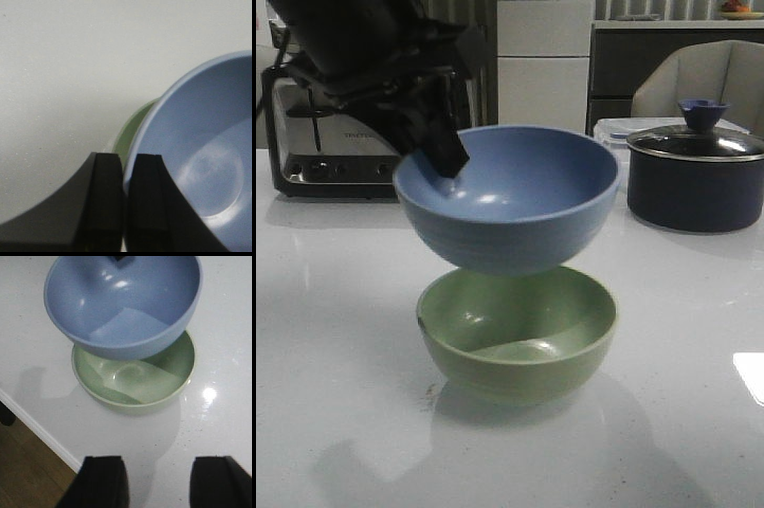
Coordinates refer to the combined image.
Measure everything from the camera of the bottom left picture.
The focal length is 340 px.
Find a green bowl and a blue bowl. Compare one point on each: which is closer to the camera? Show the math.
Green bowl: pixel (139, 381), depth ≈ 40.5 cm
Blue bowl: pixel (122, 295), depth ≈ 35.1 cm
Depths: 35.1 < 40.5
Closer: blue bowl
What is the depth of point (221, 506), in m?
0.090
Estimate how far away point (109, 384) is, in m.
0.398
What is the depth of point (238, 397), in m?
0.405
